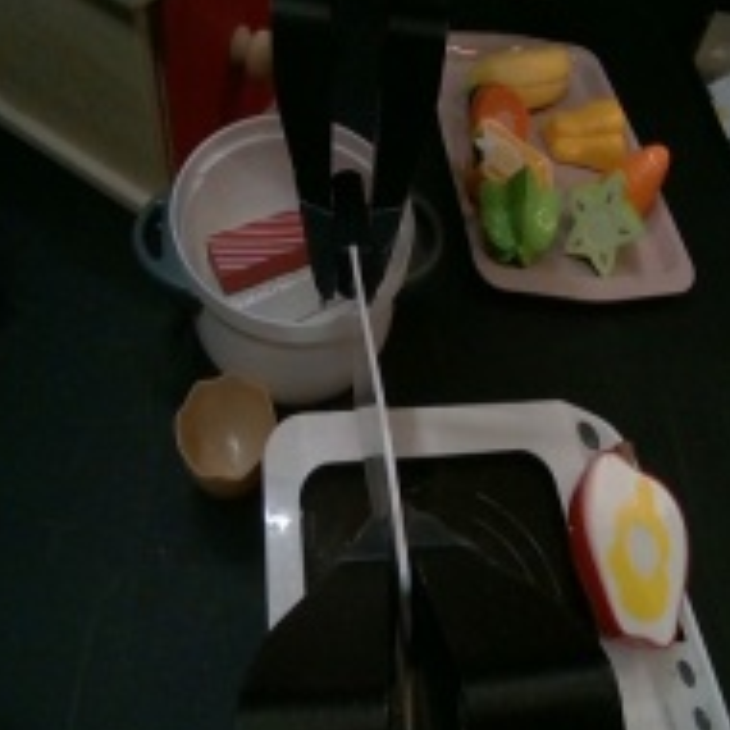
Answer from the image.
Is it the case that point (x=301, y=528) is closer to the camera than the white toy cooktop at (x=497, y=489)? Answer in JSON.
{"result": true}
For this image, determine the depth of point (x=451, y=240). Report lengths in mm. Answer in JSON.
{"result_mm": 329}
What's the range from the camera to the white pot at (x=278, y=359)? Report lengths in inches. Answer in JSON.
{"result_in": 9.7}
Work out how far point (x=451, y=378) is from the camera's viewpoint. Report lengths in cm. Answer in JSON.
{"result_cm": 28.6}
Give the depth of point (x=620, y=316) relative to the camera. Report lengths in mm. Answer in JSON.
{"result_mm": 319}
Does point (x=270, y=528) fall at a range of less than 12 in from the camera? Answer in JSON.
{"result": true}
